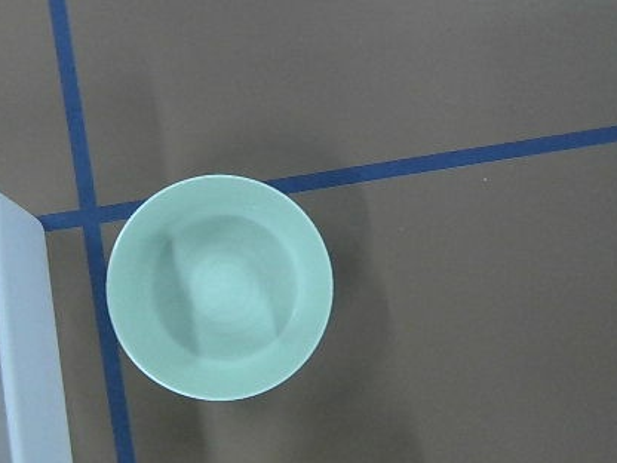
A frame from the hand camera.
How much is the width of the bowl near (218, 288)? Reply in plain English.
My estimate is 12.4 centimetres.
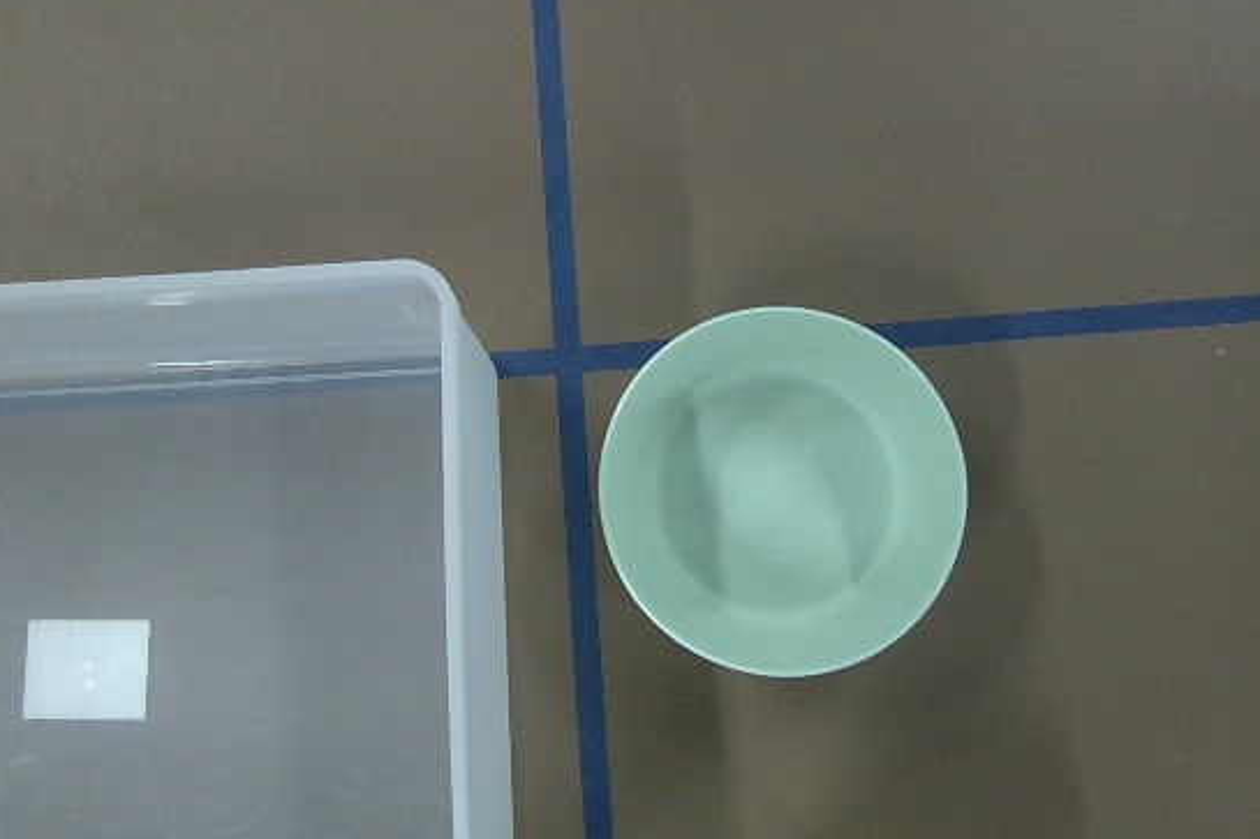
How much is the width of the mint-green bowl near (784, 491)? Reply in plain English.
My estimate is 12.0 centimetres.
